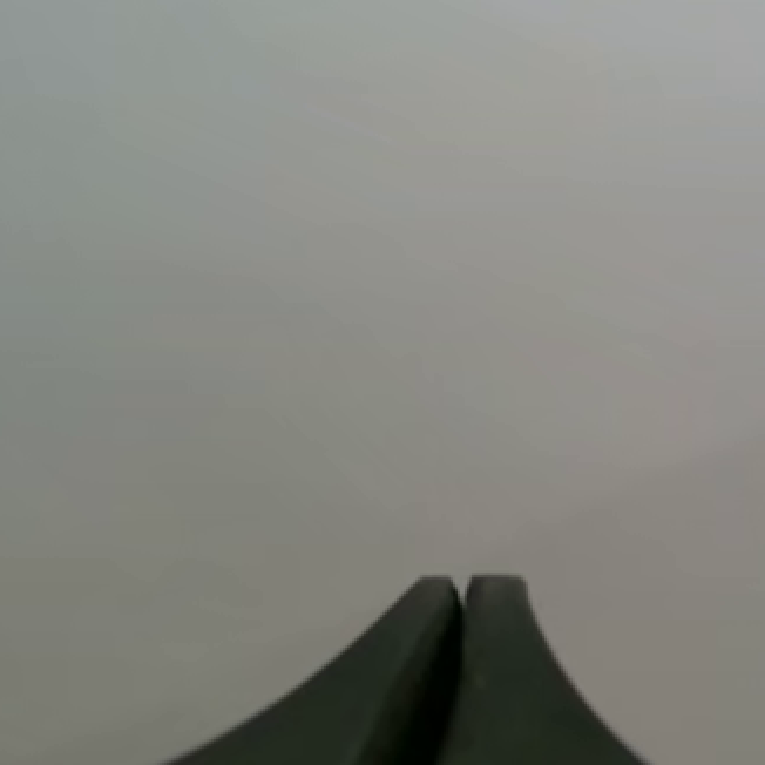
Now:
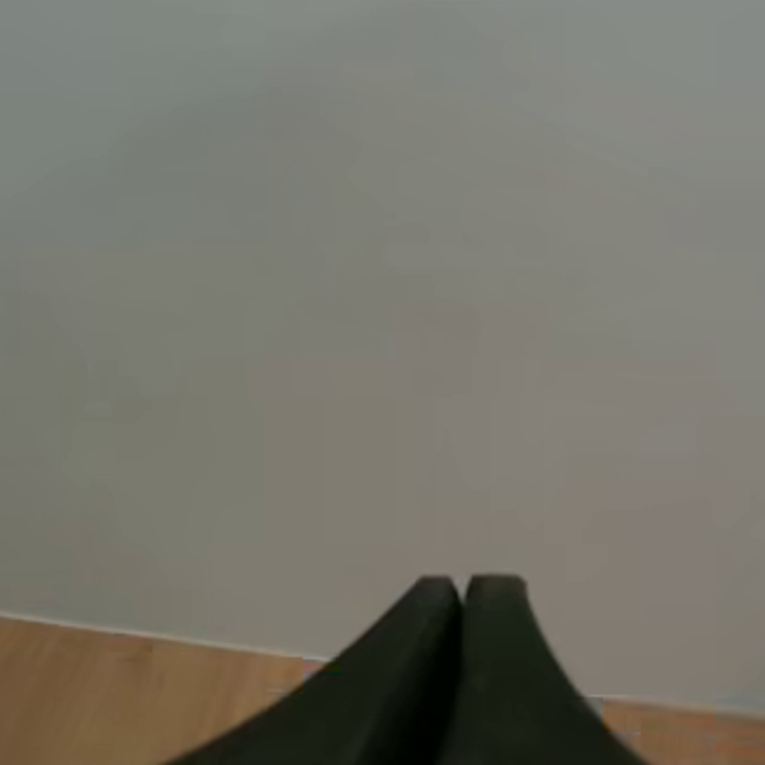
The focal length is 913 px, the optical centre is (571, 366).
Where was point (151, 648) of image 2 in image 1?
out of view
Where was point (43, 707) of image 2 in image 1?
out of view
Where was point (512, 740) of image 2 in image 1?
on the gripper
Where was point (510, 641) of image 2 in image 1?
on the gripper
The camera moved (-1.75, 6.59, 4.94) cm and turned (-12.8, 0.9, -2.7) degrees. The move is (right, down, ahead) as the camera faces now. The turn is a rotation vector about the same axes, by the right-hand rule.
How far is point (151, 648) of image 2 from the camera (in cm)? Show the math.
In image 1: out of view, so can't triangulate
Depth by eye ≈ 47.3 cm
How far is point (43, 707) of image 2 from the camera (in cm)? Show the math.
In image 1: out of view, so can't triangulate
Depth by eye ≈ 42.8 cm
